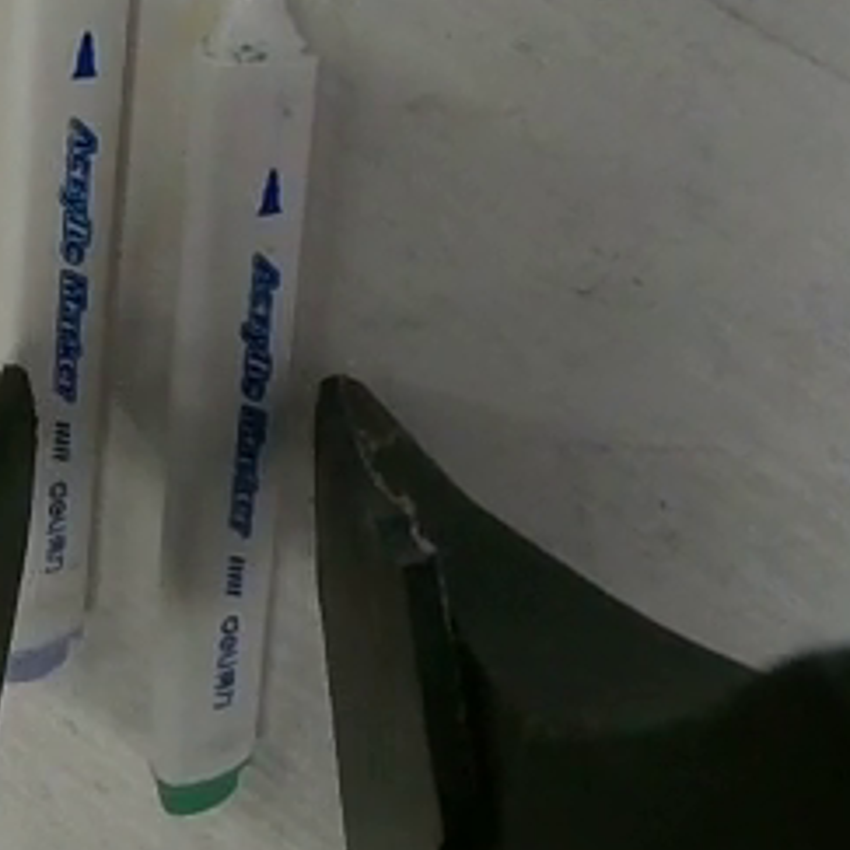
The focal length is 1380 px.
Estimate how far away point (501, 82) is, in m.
0.132
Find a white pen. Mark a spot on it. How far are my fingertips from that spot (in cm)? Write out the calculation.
Where the fingertips would meet: pixel (170, 407), depth ≈ 14.9 cm
White pen: pixel (253, 85), depth ≈ 13.4 cm
Forward = object depth - fingertip depth = 13.4 - 14.9 = -1.5 cm
Right of the fingertips ≈ 0.9 cm
Down from the fingertips ≈ -3.3 cm
Total distance = √(forward² + right² + down²) = √((-1.5)² + 0.9² + (-3.3)²) = 3.7 cm
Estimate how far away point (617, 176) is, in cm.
13.1
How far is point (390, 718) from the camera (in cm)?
8.4
